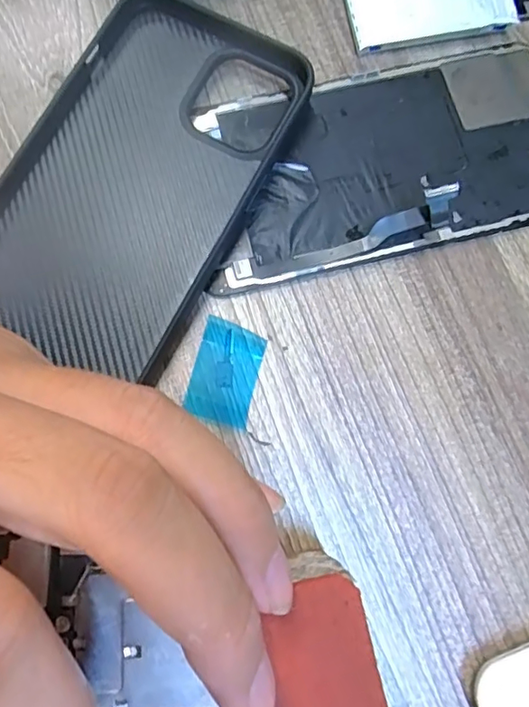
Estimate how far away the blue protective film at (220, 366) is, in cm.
18.9
